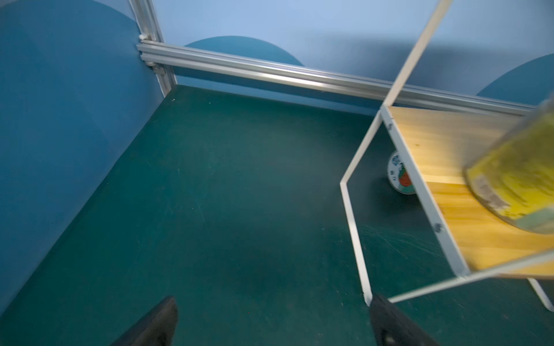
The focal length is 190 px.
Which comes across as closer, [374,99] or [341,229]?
[341,229]

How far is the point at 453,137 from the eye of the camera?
0.726 ft

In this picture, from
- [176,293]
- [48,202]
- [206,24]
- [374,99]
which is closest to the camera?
[176,293]

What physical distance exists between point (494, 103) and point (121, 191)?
0.785 m

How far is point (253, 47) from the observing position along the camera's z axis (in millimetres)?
440

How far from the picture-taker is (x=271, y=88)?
1.616 feet

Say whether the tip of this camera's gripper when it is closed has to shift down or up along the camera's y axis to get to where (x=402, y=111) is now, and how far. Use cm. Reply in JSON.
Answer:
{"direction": "up", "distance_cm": 13.6}

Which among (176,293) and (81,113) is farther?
(81,113)

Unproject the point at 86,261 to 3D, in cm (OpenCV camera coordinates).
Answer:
(-25.0, 9.6, 25.8)

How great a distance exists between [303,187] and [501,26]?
1.575 ft

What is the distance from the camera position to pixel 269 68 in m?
0.425

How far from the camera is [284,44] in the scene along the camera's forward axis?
1.411 ft

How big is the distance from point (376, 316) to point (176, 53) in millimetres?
538

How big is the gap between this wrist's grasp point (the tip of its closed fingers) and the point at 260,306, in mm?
181

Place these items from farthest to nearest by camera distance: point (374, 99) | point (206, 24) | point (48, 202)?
point (374, 99)
point (206, 24)
point (48, 202)

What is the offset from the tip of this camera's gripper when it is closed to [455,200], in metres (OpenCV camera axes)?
(0.160, -0.037, 0.075)

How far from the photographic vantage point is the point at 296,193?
345 millimetres

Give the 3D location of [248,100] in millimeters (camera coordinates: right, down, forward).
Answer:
(-64, -196, 485)

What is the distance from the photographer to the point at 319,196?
345 mm

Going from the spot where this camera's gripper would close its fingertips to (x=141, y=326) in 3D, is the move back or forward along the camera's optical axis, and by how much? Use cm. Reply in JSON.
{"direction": "back", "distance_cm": 2.1}

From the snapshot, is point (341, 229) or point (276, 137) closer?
point (341, 229)

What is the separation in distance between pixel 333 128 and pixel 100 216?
0.465 meters

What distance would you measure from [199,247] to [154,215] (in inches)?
3.53

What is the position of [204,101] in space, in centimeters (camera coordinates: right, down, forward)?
(-16.8, -18.7, 46.8)

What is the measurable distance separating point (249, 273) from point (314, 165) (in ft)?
0.727

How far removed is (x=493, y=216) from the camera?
6.50 inches

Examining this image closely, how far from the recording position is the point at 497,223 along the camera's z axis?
162mm
